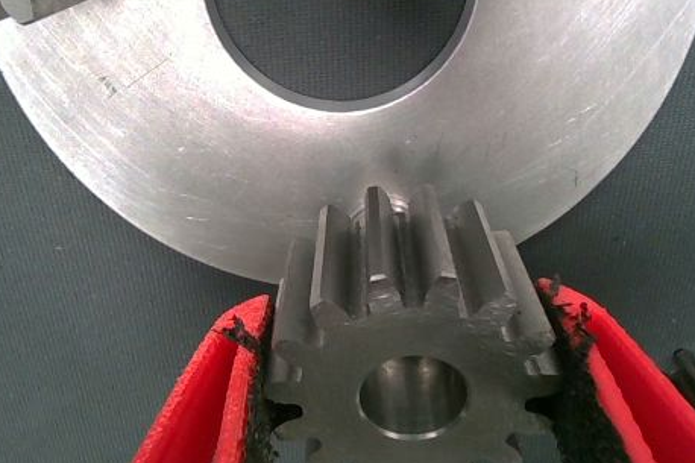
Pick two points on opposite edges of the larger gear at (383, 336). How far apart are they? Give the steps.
Physical size ~ 3.8 cm
Edge pixels: (275, 323), (555, 358)
Size in pixels = sqrt((555 - 275)**2 + (358 - 323)**2) = 282 px
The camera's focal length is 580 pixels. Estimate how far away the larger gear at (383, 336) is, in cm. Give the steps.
Depth = focal length * physical size / size in pixels = 580 * 3.8 / 282 = 7.8 cm
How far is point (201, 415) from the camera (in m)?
0.07
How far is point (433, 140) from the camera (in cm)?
12.0
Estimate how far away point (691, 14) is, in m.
0.11
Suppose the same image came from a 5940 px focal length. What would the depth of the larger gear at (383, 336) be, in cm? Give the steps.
Depth = focal length * physical size / size in pixels = 5940 * 3.8 / 282 = 80.0 cm
